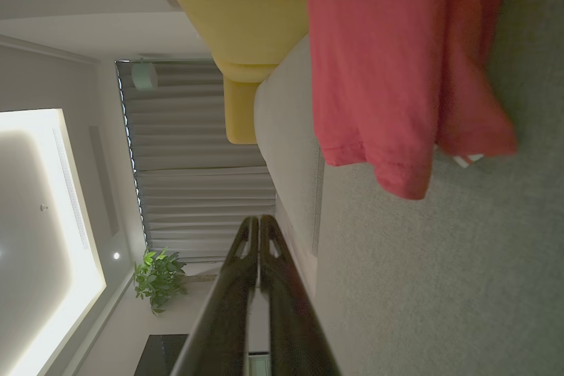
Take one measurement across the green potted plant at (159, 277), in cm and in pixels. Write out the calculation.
True size ≈ 71.4 cm
Edge pixels: (136, 297), (179, 261)
Size in the image = √((179 - 136)² + (297 - 261)²) = 56 px
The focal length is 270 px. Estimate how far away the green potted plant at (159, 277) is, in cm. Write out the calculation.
Distance = focal length × true size / size in the image = 270 × 71.4 / 56 = 344.2 cm
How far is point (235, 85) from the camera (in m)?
2.576
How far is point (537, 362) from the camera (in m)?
0.102
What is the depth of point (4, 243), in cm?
224.2
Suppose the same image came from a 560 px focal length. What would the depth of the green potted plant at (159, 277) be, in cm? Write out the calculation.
Distance = focal length × true size / size in the image = 560 × 71.4 / 56 = 714.0 cm
